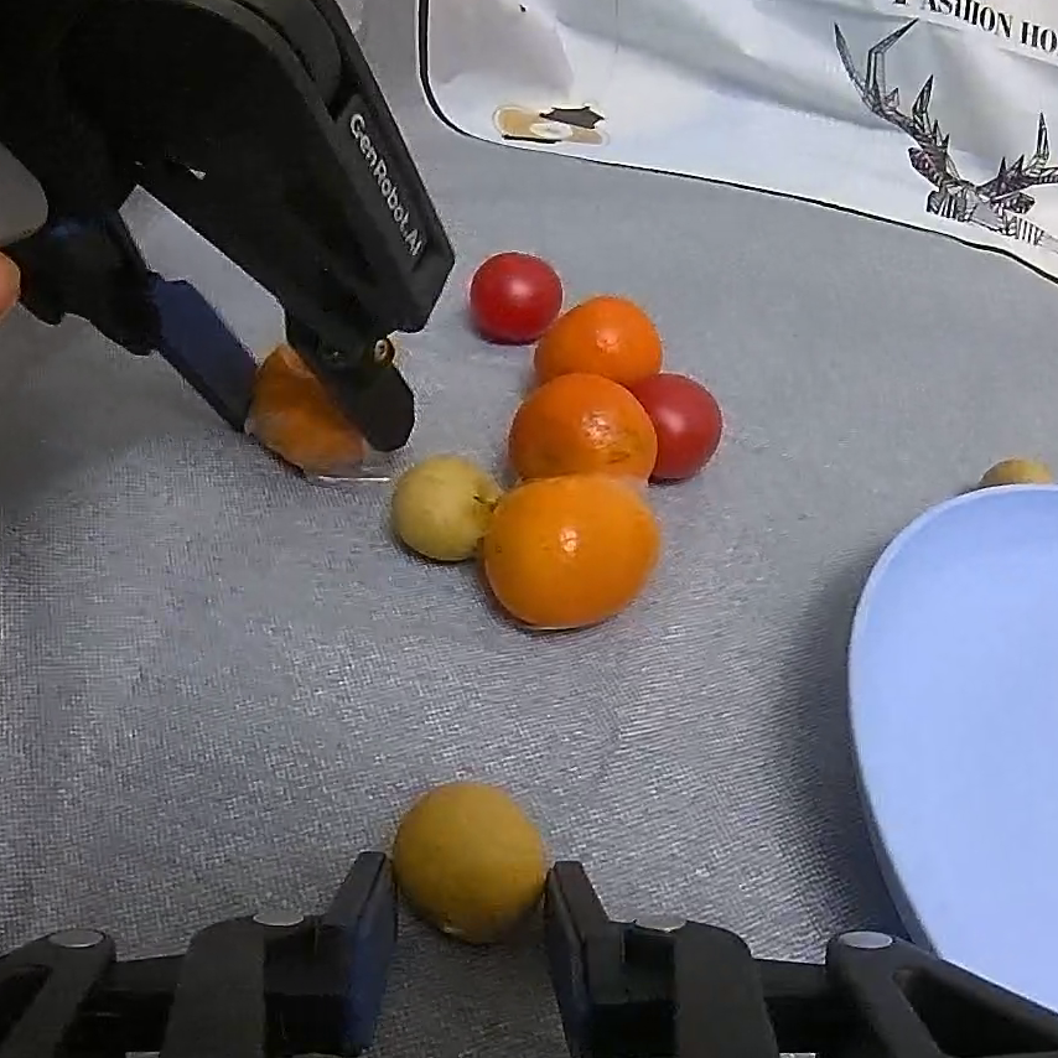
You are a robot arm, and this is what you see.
Packing a shelf left to right in the order shown in the photo, does the wrapped orange near (291,410) go in after or before the yellow-brown fruit near (471,859)?
(A) after (B) before
B
A helper must lay a rope straight from the camera to one object. Which requires the shortest rope, the yellow-brown fruit near (471,859) or the wrapped orange near (291,410)?
(A) the yellow-brown fruit (B) the wrapped orange
A
In a vertically flipped version of this photo, is the wrapped orange near (291,410) on the left or right?
(A) right (B) left
B
